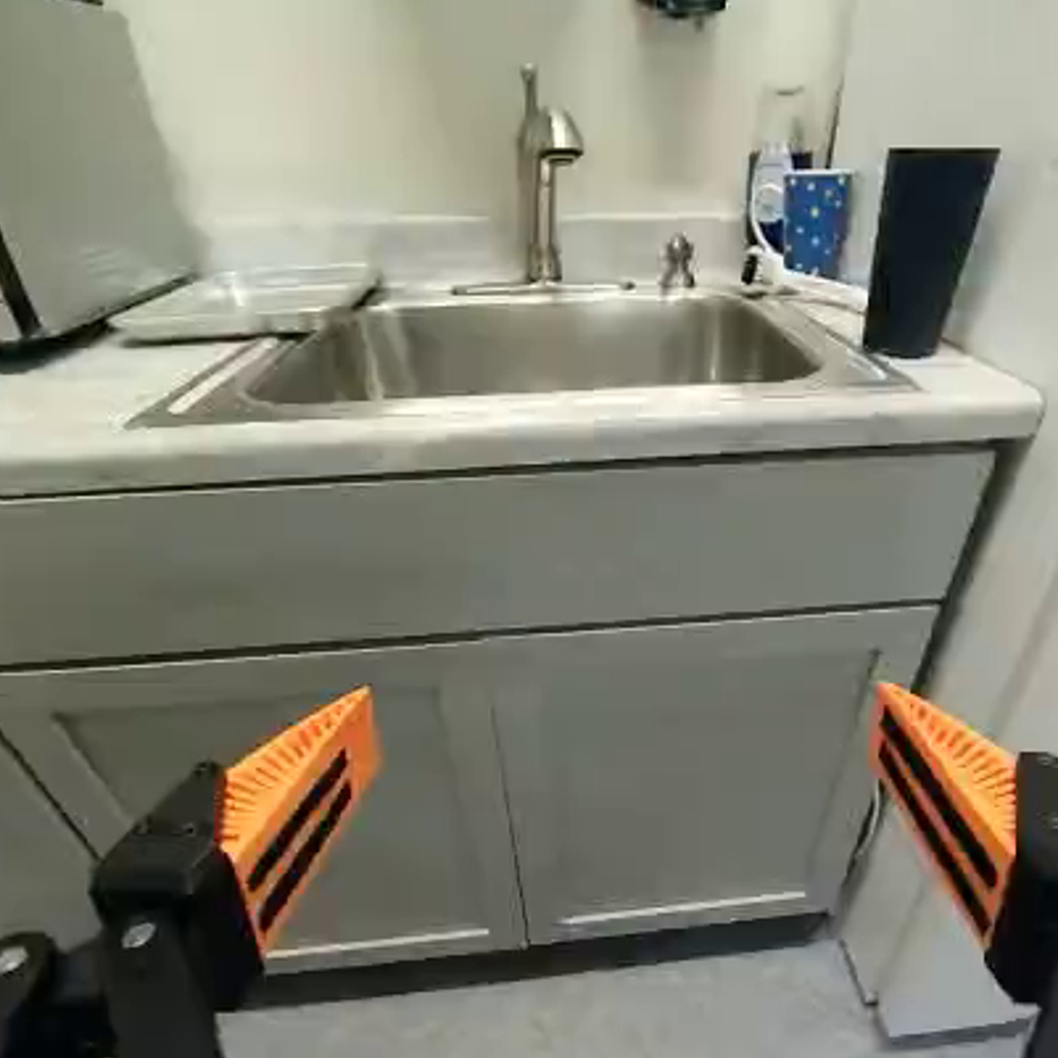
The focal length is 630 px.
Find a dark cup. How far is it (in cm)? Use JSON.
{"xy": [922, 254], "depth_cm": 55.3}
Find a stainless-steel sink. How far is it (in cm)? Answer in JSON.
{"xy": [518, 354], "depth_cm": 89.5}
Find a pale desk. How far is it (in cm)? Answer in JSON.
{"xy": [17, 428], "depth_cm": 47.9}
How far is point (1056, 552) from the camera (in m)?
0.511
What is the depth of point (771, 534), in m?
0.554
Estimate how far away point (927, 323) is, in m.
0.585
